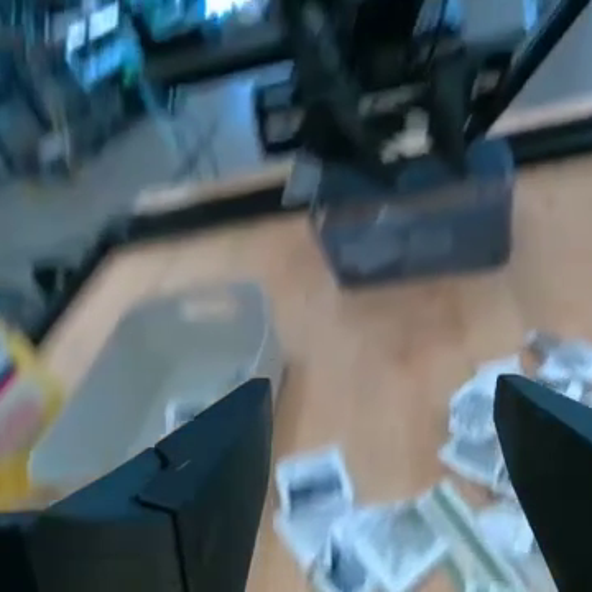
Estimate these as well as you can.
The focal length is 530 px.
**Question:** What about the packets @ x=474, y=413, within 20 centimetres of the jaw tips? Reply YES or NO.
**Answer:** NO.

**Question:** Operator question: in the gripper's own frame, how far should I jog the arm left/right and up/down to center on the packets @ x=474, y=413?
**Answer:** 9.1 centimetres right; 14.7 centimetres down.

